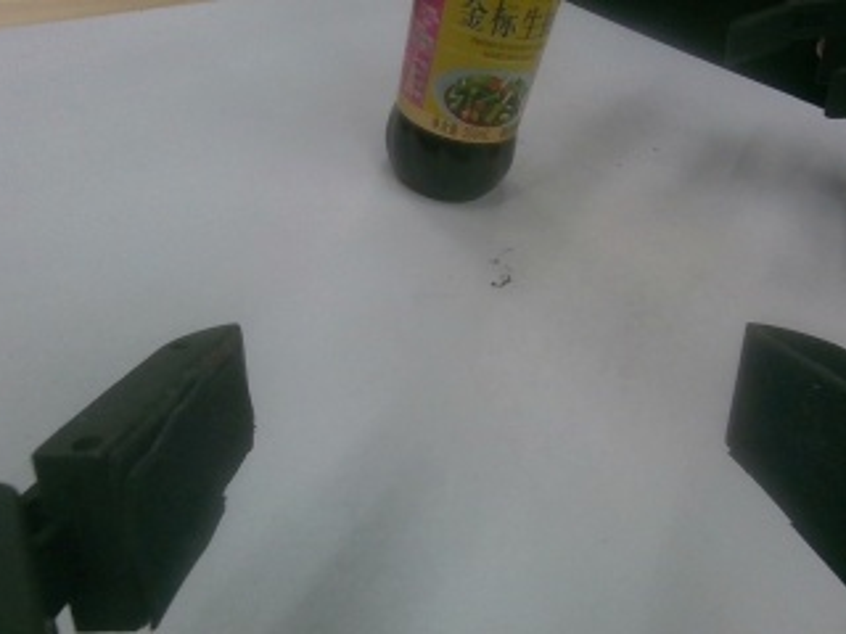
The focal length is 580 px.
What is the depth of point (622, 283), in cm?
27.4
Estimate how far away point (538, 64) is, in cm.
25.0
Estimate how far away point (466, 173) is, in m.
0.273
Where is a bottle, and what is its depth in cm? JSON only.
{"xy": [477, 38], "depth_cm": 22.8}
